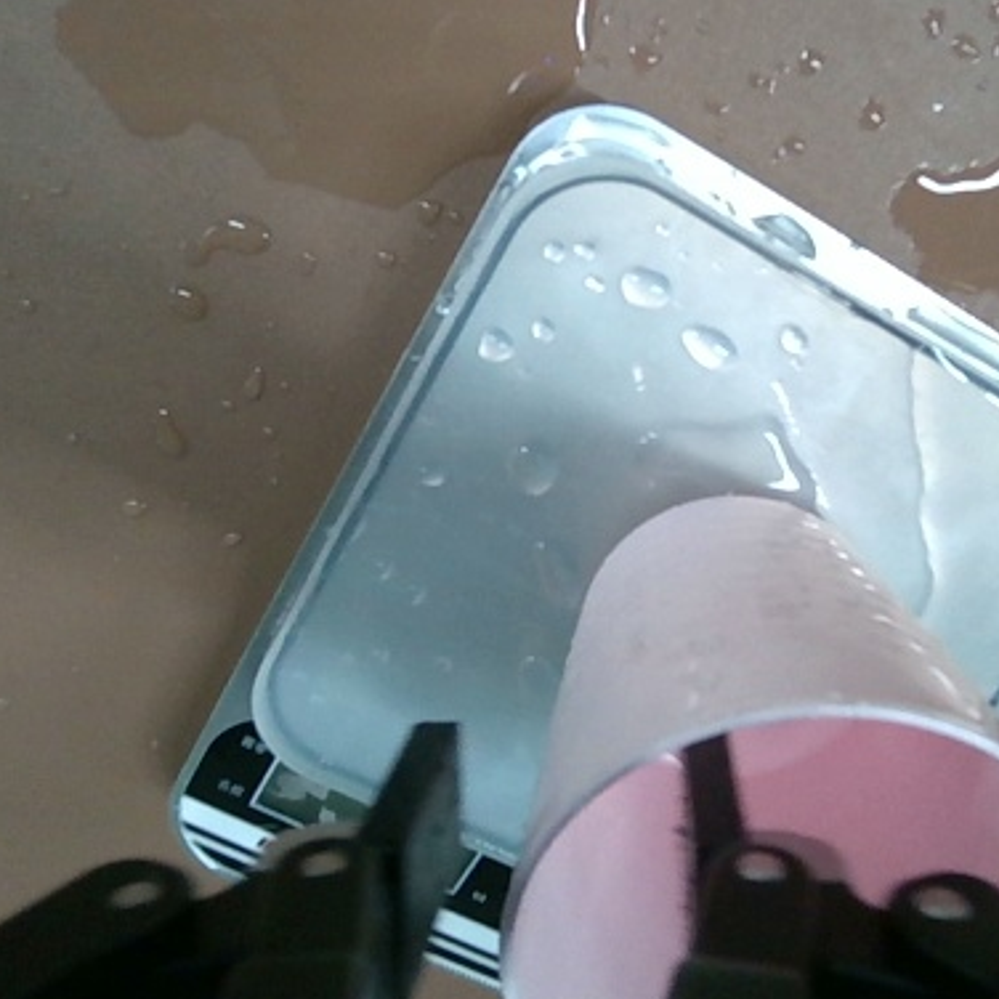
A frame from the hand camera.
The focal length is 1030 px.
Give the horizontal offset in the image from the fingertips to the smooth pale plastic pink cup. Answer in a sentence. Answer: The lateral offset of the smooth pale plastic pink cup from the gripper fingertips is 2.4 cm right.
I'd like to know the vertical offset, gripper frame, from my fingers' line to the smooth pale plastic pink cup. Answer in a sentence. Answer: On the wrist cam picture, the smooth pale plastic pink cup is away from where the fingers aim, vertically, by 3.9 cm up.
